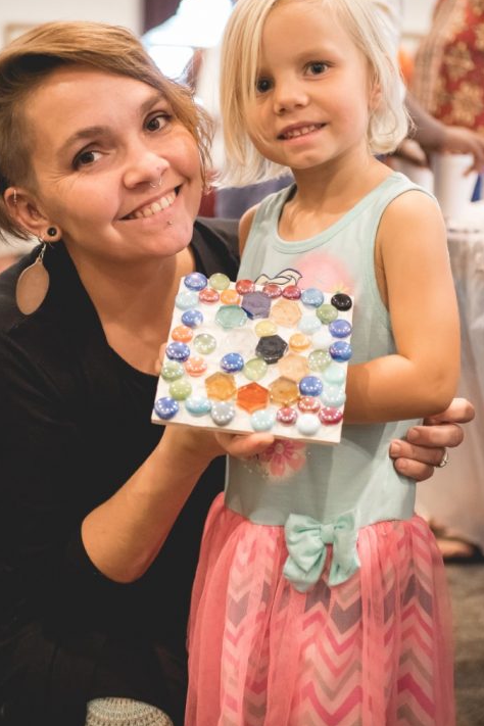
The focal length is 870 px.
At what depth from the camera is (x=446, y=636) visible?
1001 mm

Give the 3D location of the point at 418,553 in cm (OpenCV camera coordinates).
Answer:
(19, 21, 96)

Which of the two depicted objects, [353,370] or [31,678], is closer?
[353,370]

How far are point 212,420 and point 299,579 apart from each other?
220 millimetres

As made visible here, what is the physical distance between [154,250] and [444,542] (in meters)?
1.38

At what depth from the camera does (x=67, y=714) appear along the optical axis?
1046 millimetres

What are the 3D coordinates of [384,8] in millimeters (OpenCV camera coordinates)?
(255, -633, 1540)

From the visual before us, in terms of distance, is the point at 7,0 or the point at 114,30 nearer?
the point at 114,30

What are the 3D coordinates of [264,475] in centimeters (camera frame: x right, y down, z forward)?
(2, 12, 96)

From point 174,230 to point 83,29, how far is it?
260 millimetres

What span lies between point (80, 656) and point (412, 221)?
653mm

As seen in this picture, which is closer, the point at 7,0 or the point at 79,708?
the point at 79,708

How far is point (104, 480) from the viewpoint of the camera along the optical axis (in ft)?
3.67

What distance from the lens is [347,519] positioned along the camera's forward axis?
93 centimetres

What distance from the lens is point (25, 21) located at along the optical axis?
21.4 ft

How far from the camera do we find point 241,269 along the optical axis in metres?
1.05

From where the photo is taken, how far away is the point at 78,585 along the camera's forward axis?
106cm

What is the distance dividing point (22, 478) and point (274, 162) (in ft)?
1.61

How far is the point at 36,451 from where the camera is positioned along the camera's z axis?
105 centimetres

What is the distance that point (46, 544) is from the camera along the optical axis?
1.06 m

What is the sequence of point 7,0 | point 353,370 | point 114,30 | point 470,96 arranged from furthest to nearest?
point 7,0 → point 470,96 → point 114,30 → point 353,370

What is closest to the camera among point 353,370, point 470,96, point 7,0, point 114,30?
point 353,370

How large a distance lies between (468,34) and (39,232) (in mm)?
1181
